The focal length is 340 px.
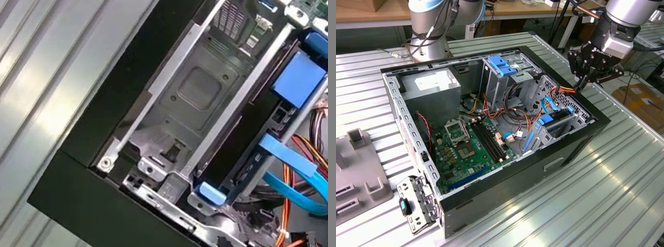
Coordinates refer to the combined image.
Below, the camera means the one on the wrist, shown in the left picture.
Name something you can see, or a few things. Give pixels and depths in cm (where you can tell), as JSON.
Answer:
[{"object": "disk", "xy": [255, 135], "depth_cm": 19.4}, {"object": "flat blue cable", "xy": [299, 200]}]

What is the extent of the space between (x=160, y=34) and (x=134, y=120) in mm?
47

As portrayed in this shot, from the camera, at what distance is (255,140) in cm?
19.4

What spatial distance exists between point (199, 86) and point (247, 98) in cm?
15.0

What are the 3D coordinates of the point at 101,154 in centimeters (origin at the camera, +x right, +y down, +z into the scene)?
(-3.3, 1.7, 18.8)

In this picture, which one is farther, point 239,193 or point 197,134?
point 197,134

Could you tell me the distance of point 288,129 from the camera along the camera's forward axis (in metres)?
0.197

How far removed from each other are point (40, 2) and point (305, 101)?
291 mm

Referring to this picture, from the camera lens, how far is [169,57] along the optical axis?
0.184m

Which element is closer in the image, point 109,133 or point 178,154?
point 109,133

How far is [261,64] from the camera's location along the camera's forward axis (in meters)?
0.191

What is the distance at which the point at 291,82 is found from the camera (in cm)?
18.6

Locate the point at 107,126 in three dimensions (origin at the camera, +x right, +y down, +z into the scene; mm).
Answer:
(-29, 2, 184)

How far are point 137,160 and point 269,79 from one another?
8.8cm

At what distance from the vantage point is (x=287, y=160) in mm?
181

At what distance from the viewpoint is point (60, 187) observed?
189 mm

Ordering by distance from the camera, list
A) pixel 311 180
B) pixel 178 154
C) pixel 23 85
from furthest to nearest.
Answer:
pixel 23 85 > pixel 178 154 > pixel 311 180

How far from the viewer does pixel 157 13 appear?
179mm
